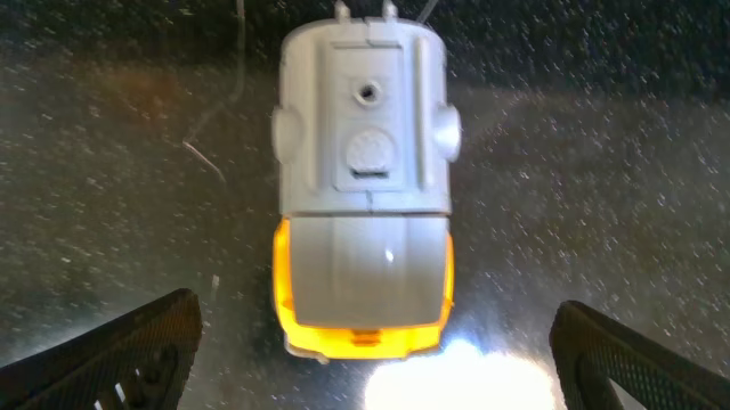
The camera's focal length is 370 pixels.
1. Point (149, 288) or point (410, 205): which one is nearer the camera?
Point (410, 205)
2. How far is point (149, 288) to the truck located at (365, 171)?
0.118 m
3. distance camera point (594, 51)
0.172 m
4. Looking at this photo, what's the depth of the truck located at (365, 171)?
0.091 m
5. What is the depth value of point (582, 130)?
0.168 m
